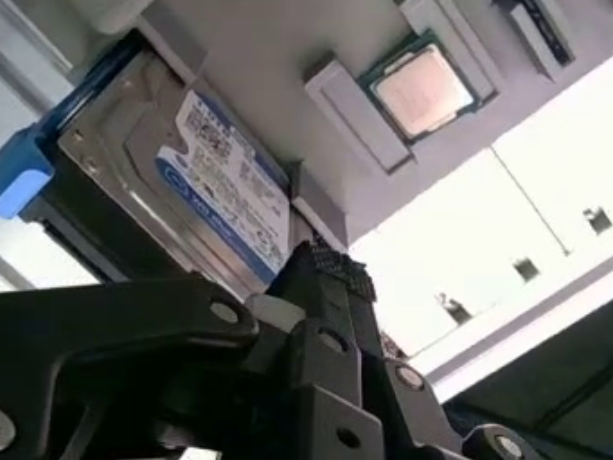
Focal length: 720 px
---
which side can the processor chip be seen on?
right
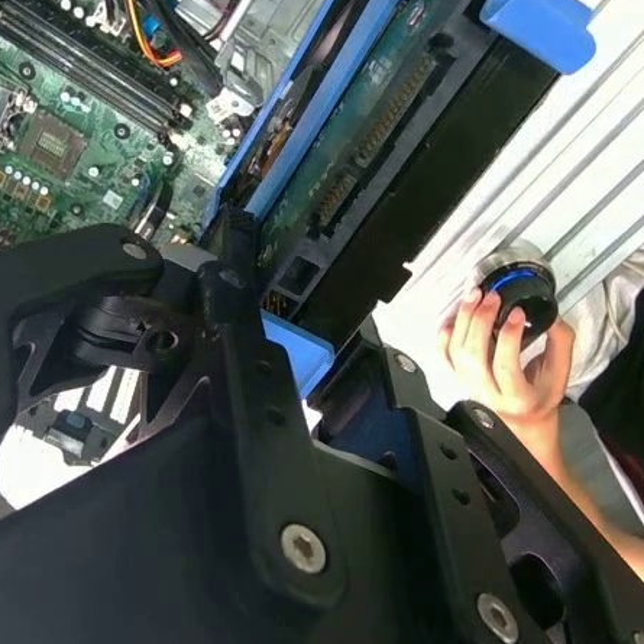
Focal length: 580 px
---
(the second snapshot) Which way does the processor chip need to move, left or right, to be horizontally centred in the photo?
right
